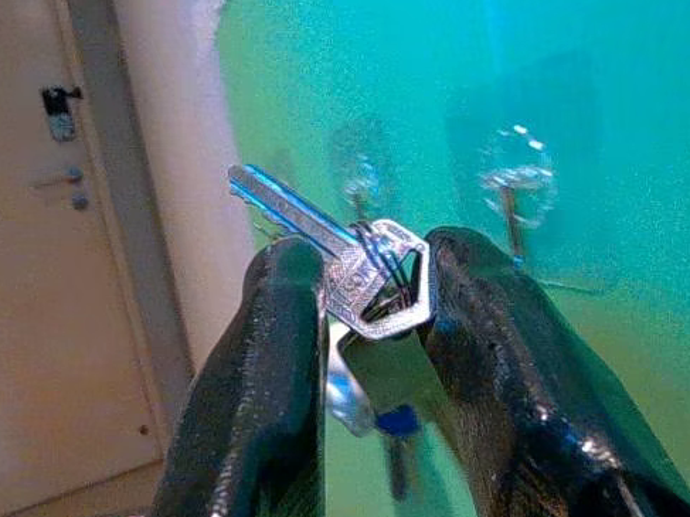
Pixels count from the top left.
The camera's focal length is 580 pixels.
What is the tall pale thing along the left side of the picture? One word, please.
Door
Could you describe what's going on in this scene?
Two black gripper fingers hold a silver metal item in front of a teal and green surface with shiny clear fittings on it. A pale door with a handle and a lock is off to one side.
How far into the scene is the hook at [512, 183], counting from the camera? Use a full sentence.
The hook at [512, 183] is at a depth of 13.6cm.
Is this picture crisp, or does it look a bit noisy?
It looks noisy and somewhat soft, with grainy patches and strong colour tints.
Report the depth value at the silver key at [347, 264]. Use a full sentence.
The silver key at [347, 264] lies at roughly 10.1cm from the camera.
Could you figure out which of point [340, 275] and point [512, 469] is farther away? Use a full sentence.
Of point [340, 275] and point [512, 469], the one sitting further away is point [340, 275].
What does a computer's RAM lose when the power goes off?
Its stored data
